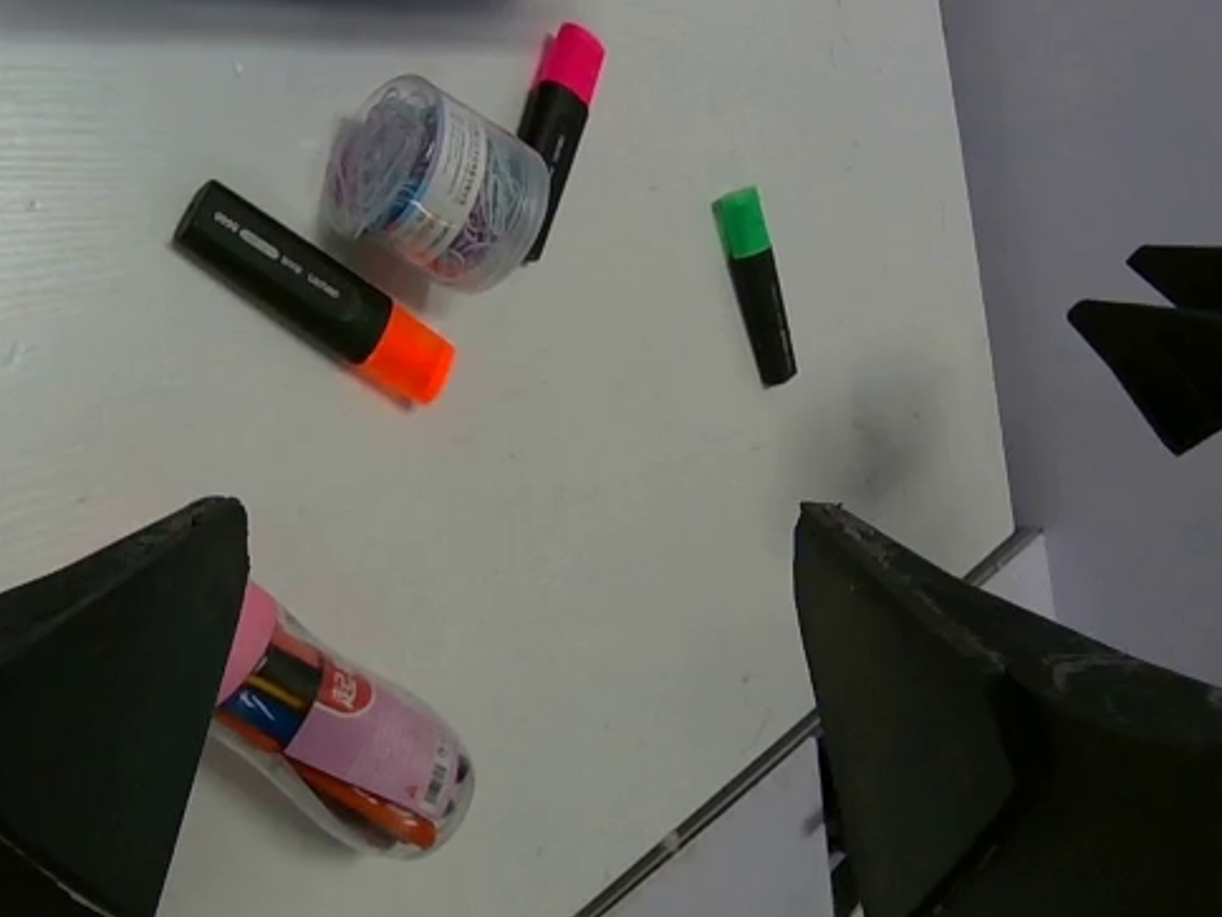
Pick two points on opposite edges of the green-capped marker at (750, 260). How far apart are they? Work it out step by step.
Physical size: about 10.4 cm
Edges: (733, 193), (781, 382)
Size in pixels = sqrt((781 - 733)^2 + (382 - 193)^2) = 195 px
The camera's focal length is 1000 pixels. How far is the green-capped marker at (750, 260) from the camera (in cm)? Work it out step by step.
Distance = focal length * physical size / size in pixels = 1000 * 10.4 / 195 = 53.3 cm
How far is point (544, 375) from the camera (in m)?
0.42
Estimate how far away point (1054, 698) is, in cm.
7.5
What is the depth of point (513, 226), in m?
0.34
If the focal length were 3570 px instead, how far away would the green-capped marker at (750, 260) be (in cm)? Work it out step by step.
Distance = focal length * physical size / size in pixels = 3570 * 10.4 / 195 = 190.4 cm
